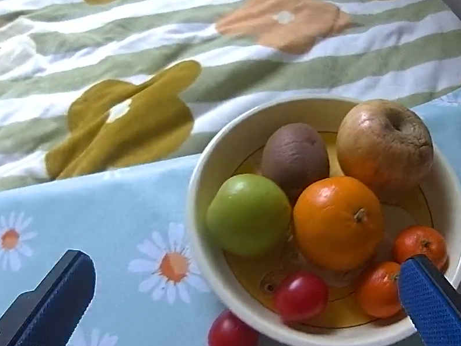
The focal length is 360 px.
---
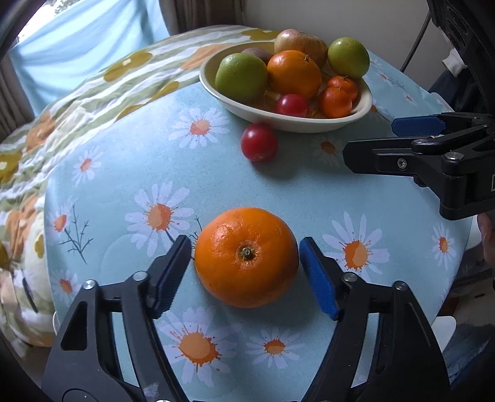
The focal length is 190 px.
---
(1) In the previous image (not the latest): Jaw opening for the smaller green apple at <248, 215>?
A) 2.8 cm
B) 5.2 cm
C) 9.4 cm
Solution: B
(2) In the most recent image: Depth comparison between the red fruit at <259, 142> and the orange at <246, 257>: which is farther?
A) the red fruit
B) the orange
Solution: A
